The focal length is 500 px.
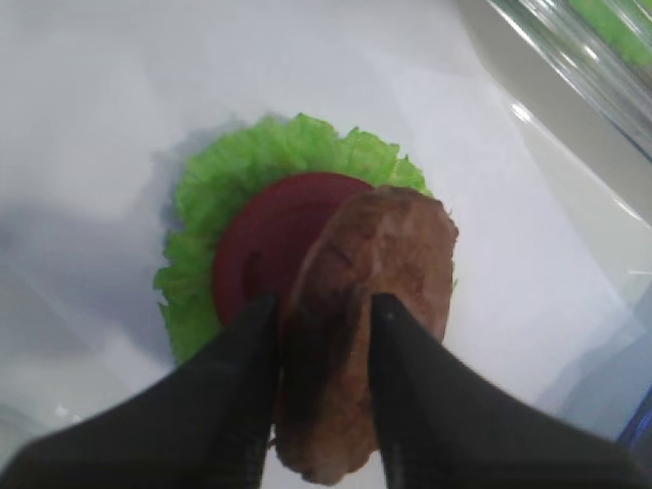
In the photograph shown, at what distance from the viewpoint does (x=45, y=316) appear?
0.19 m

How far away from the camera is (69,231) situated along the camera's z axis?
18.6 cm

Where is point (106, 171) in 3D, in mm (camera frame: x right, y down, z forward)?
(-83, -22, 187)

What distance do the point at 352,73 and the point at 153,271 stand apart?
0.11 metres

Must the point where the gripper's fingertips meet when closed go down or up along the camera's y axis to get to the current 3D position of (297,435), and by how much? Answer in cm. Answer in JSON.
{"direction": "down", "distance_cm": 2.4}

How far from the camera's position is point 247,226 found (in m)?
0.18

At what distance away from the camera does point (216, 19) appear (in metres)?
0.19

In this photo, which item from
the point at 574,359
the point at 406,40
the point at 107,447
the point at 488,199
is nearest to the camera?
the point at 107,447

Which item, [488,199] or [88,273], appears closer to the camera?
[88,273]

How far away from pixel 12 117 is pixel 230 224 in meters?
0.09

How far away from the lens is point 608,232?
0.25m

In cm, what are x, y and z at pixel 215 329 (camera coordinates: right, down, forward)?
(-4.2, 3.7, 18.3)

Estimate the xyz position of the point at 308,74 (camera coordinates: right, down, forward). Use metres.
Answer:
(-0.008, -0.063, 0.203)

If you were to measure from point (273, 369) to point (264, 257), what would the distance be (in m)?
0.08

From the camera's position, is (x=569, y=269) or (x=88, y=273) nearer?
(x=88, y=273)

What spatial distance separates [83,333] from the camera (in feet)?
0.63

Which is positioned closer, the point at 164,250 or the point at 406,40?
the point at 164,250

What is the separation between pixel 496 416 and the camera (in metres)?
0.07

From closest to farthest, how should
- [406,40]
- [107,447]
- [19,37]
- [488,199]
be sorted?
[107,447], [19,37], [406,40], [488,199]

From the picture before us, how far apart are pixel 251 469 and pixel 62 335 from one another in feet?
0.45

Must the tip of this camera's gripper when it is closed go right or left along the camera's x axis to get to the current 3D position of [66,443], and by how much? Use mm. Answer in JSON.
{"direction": "left", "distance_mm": 29}

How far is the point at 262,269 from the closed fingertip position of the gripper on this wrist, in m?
0.06

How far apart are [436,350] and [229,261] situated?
0.10 metres

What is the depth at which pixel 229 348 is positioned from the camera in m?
0.09

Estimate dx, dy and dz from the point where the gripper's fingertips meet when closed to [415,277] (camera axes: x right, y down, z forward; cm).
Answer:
(2.5, -1.1, 1.8)

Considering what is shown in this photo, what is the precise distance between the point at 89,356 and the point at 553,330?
0.697ft

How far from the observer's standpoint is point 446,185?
0.23m
